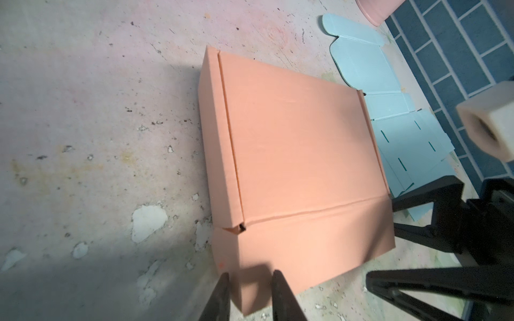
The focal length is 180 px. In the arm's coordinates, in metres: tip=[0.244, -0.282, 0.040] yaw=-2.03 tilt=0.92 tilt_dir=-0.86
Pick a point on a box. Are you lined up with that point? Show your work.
Box: pixel (298, 190)
Going straight down, the gripper lands at: (248, 279)
Offset right in the picture ≈ 0.028 m
Offset up in the picture ≈ 0.045 m
Picture right, in the arm's axes = (cos(yaw), sin(yaw)) = (cos(-2.03), sin(-2.03)) = (-0.443, -0.896)
Picture up, in the arm's axes = (-sin(yaw), cos(yaw)) = (0.896, -0.443)
Move = offset right × picture right + offset up × picture up = 0.028 × (-0.443, -0.896) + 0.045 × (0.896, -0.443) = (0.028, -0.045) m
New position = tip + move = (0.244, -0.282) + (0.028, -0.045) = (0.272, -0.327) m
Length of the move = √(0.028² + (-0.045)²) = 0.053 m
Lined up (within 0.02 m)? 0.053 ≥ 0.02, so no
